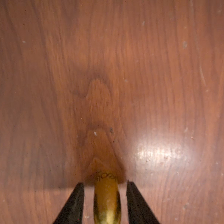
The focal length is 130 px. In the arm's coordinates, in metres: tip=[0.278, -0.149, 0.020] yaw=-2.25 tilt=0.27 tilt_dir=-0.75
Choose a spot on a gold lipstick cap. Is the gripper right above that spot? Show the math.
Gold lipstick cap: at (106, 195)
Where the gripper would land: (106, 186)
Gap right in the picture ≈ 0.000 m
Gap up in the picture ≈ 0.004 m
Picture right, in the arm's axes = (cos(yaw), sin(yaw)) = (cos(-2.25), sin(-2.25)) = (-0.628, -0.778)
Picture up, in the arm's axes = (-sin(yaw), cos(yaw)) = (0.778, -0.628)
Move = gap right · picture right + gap up · picture up = 0.000 · (-0.628, -0.778) + 0.004 · (0.778, -0.628) = (0.003, -0.003) m
Target = tip + move = (0.278, -0.149) + (0.003, -0.003) = (0.281, -0.152) m
Length of the move = √(0.003² + (-0.003)²) = 0.004 m
Lined up (within 0.02 m)? 0.004 < 0.02, so yes
